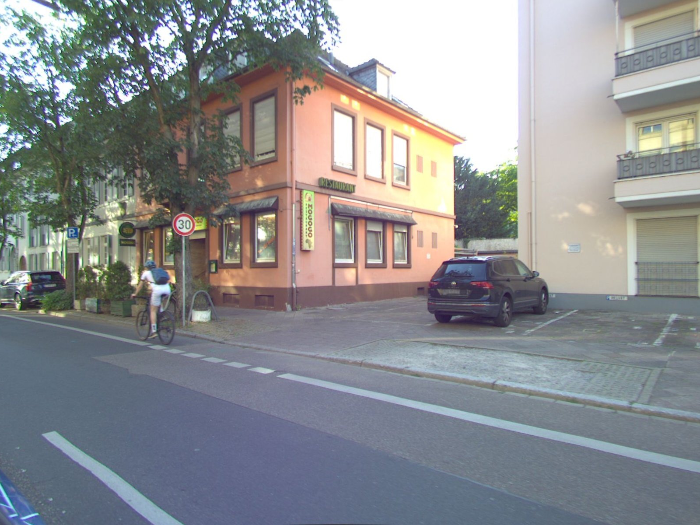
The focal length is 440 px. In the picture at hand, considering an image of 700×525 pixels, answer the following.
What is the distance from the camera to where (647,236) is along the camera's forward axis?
1221 centimetres

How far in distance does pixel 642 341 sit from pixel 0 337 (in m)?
13.6

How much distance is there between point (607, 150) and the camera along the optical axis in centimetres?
1280

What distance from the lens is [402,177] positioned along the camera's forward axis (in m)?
20.6

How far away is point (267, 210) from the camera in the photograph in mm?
15141

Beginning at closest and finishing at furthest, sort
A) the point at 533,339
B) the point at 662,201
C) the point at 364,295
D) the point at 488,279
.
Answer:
the point at 533,339 → the point at 488,279 → the point at 662,201 → the point at 364,295

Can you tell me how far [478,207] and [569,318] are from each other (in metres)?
26.2

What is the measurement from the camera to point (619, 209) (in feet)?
41.3

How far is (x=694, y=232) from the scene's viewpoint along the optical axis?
11.6 m

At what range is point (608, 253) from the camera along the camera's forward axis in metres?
12.8

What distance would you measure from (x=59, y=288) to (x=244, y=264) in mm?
10603

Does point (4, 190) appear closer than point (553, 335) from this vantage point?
No

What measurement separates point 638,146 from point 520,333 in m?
7.14

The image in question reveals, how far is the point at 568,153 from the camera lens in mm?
13462

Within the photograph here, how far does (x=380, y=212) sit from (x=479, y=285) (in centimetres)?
910

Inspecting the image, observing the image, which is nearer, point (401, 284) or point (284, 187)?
point (284, 187)

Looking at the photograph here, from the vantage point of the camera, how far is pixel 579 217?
1323 cm

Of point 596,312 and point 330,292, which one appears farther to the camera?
point 330,292

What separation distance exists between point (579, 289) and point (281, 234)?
31.0 feet

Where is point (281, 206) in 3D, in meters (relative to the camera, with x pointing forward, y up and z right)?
(14.66, 1.84, -2.32)

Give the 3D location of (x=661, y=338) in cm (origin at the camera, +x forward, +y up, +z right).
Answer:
(823, -138, 577)

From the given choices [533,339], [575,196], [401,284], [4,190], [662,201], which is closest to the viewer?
[533,339]

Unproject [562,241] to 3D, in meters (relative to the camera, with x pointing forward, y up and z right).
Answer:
(13.53, 0.62, 6.52)
